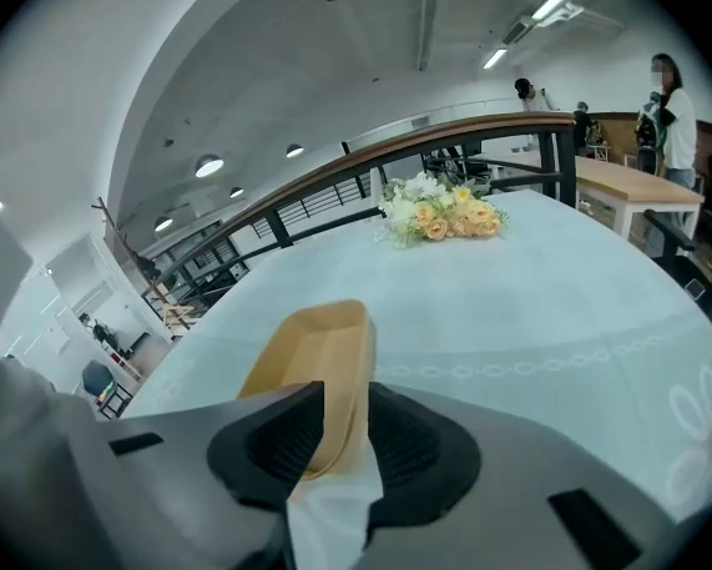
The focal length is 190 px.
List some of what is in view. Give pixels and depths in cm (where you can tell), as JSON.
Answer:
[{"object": "pale blue cloth", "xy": [540, 306]}, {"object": "shallow tan rectangular container", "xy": [316, 343], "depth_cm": 19.1}]

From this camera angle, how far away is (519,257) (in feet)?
0.756

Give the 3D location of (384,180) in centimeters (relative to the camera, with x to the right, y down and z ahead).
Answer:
(93.5, -333.2, 558.8)

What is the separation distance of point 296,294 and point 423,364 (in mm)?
283

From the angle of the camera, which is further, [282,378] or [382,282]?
[382,282]

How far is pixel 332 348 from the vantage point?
0.602 feet

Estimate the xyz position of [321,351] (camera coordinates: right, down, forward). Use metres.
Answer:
(-0.035, 0.067, 0.182)

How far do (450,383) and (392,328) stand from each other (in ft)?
0.296

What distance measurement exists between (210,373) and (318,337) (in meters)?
0.227

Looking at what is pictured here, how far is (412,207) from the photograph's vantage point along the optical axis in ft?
1.226

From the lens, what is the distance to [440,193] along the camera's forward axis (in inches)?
12.72

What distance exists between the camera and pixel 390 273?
315mm

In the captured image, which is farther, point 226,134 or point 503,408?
point 226,134

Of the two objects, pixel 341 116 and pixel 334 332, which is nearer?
pixel 334 332

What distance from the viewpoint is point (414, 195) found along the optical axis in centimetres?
38.1

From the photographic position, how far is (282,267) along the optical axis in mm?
561

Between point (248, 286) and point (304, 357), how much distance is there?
459mm

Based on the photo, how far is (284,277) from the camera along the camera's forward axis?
47.7 centimetres
